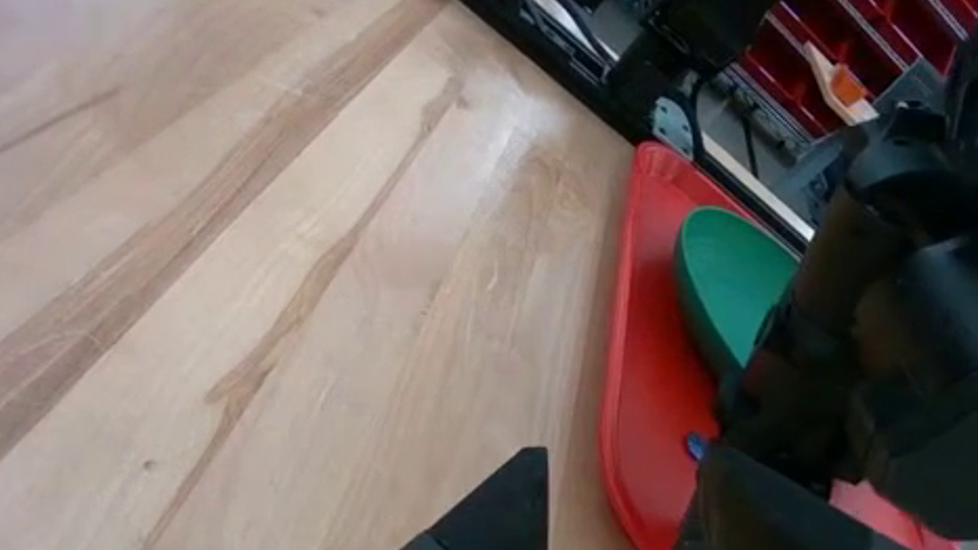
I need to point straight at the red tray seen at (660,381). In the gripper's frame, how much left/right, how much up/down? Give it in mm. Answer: Move 53 mm right and 111 mm down.
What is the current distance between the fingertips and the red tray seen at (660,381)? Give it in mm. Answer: The gap is 324 mm.
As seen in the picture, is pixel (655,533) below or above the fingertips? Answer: Pixel (655,533) appears below the fingertips in the picture.
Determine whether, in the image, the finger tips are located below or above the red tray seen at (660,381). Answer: The finger tips appear below the red tray seen at (660,381) in the image.
